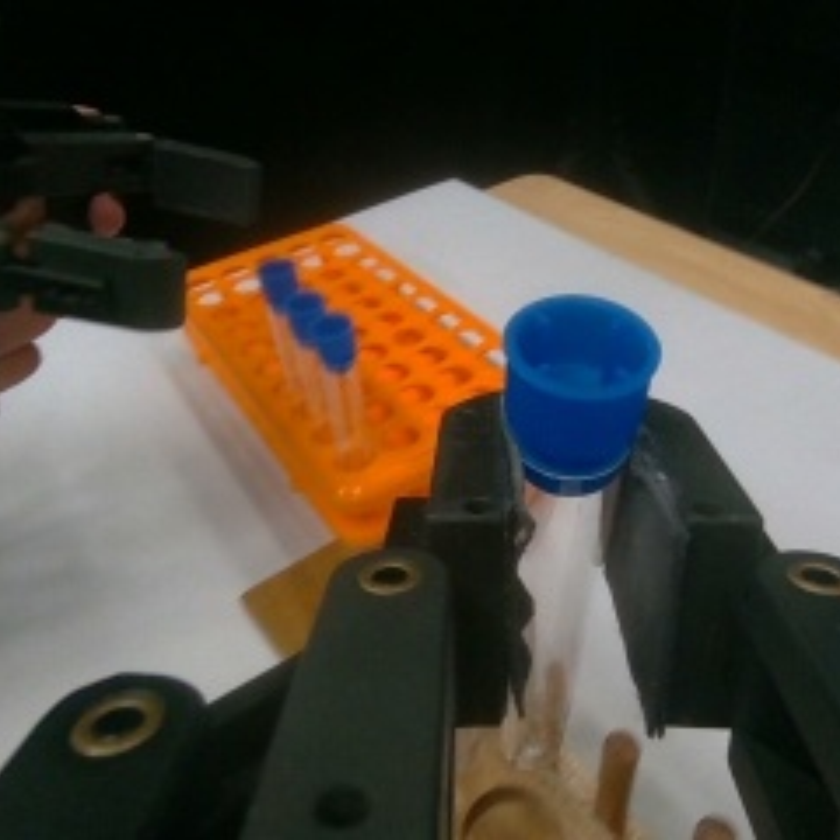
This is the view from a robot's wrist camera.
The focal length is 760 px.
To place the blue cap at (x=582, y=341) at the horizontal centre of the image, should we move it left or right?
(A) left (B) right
A
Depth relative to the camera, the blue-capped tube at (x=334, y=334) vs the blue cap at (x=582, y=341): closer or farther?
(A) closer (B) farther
B
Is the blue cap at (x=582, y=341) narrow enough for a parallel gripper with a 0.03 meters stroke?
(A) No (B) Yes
B
